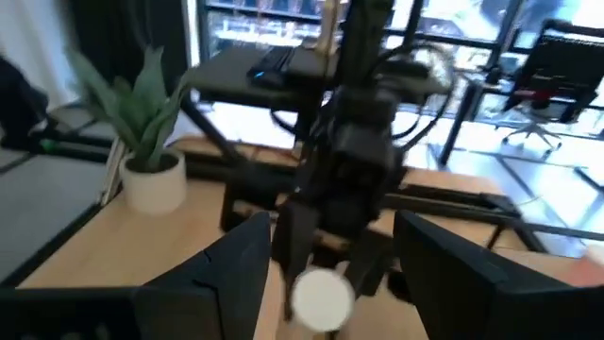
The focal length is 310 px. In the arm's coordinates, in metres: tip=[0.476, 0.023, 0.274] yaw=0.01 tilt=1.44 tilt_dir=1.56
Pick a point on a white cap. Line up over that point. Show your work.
White cap: pixel (322, 291)
Going straight down, the gripper lands at: (317, 314)
Error right in the image ≈ 0.001 m
Error up in the image ≈ 0.008 m
Image right, in the arm's axes = (cos(yaw), sin(yaw)) = (cos(0.01), sin(0.01)) = (1.000, 0.010)
Image up, in the arm's axes = (-sin(yaw), cos(yaw)) = (-0.010, 1.000)
Move = error right * image right + error up * image up = 0.001 * (1.000, 0.010) + 0.008 * (-0.010, 1.000) = (0.001, 0.008) m
Goal = tip + move = (0.476, 0.023) + (0.001, 0.008) = (0.477, 0.031) m
Length of the move = sqrt(0.001^2 + 0.008^2) = 0.008 m
Lined up already (within 0.02 m)? 0.008 < 0.02, so yes
